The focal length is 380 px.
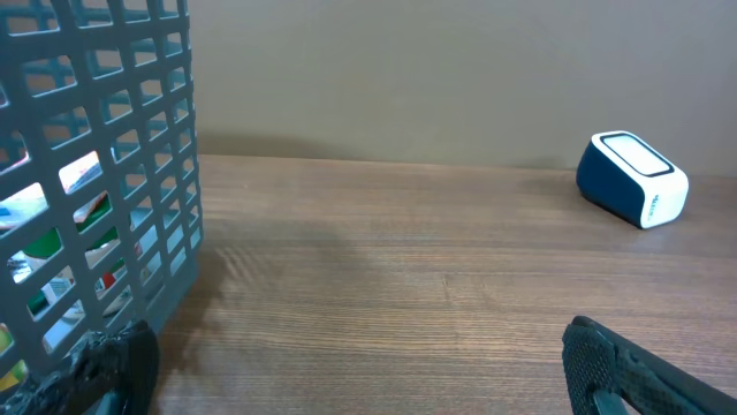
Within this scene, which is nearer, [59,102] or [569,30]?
[59,102]

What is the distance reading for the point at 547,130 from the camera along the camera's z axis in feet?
1.961

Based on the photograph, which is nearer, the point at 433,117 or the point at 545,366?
the point at 545,366

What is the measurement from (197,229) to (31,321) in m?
0.175

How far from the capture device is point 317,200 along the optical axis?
50.5 centimetres

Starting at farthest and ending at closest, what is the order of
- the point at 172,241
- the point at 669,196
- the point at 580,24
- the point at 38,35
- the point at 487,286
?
1. the point at 580,24
2. the point at 669,196
3. the point at 487,286
4. the point at 172,241
5. the point at 38,35

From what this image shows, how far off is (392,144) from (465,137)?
12.0 centimetres

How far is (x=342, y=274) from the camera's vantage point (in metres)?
0.376

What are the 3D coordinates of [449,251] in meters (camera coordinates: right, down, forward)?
(0.090, 0.048, 0.416)

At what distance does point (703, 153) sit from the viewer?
1.998 feet

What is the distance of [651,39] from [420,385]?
57.1cm

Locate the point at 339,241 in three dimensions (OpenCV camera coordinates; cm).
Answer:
(-3.4, 3.7, 42.5)

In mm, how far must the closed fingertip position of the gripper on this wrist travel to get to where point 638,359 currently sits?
58

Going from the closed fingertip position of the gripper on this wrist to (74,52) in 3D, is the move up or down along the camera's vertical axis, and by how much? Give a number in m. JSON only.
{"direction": "up", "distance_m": 0.105}

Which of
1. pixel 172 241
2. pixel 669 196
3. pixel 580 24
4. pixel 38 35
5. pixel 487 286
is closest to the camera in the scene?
pixel 38 35

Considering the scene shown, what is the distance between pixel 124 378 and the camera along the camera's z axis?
7.6cm

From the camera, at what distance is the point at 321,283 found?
1.194 feet

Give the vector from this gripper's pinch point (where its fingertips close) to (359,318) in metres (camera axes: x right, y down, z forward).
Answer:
(-0.007, 0.062, 0.231)

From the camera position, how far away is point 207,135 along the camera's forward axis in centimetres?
62.0

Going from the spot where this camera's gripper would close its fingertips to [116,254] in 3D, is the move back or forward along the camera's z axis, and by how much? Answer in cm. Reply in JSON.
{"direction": "forward", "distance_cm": 12.2}

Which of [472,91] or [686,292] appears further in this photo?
[472,91]

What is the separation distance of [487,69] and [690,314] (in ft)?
1.272

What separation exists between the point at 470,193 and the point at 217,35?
1.417 ft

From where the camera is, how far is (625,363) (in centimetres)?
7.1

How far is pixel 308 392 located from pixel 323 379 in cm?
1.4

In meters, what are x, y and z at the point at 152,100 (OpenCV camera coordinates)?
(-0.138, -0.069, 0.237)

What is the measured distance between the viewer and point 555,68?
0.547 meters
